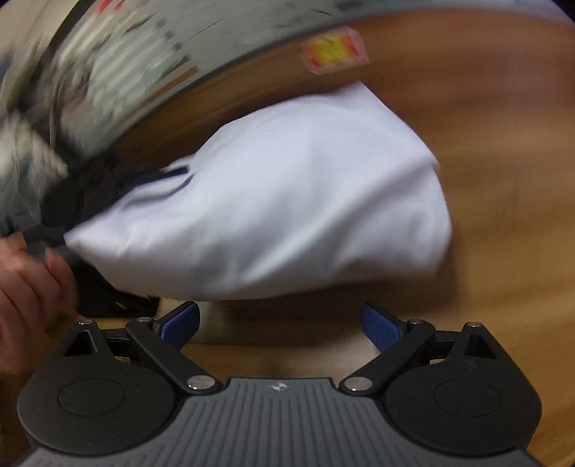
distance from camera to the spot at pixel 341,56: 10 in.
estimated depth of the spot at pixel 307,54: 10 in.
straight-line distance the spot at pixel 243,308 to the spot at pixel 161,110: 13 in.
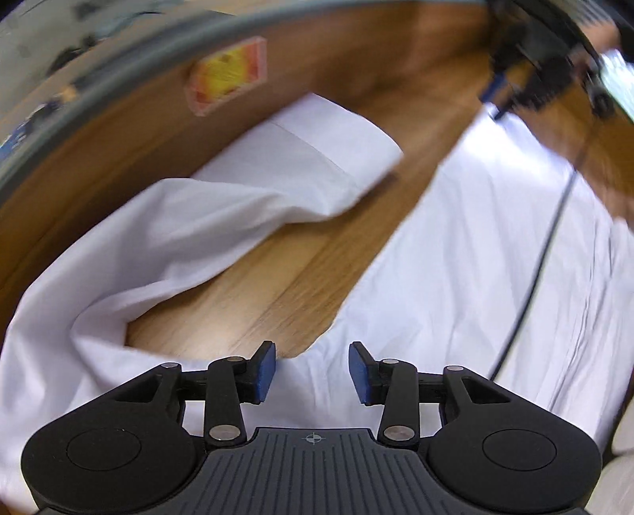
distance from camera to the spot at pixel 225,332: 8 in.
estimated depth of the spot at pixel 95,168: 5 in.
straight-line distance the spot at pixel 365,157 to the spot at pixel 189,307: 7 in.
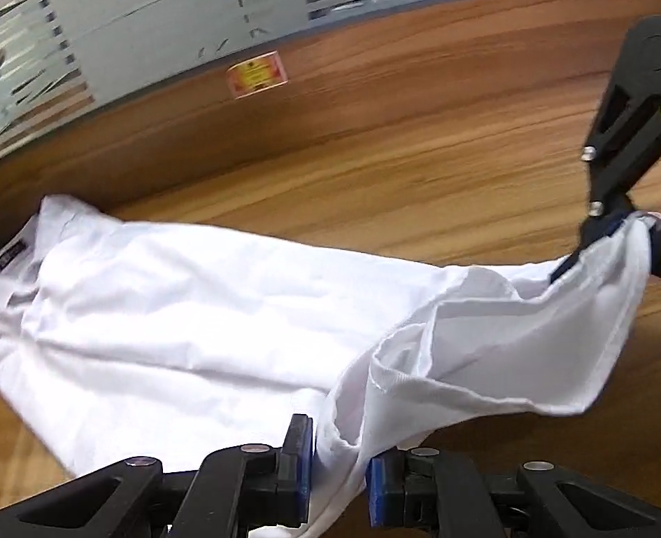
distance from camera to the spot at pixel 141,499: 3 in.
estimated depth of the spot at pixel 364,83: 22 in.
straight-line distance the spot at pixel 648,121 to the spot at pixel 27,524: 10 in.
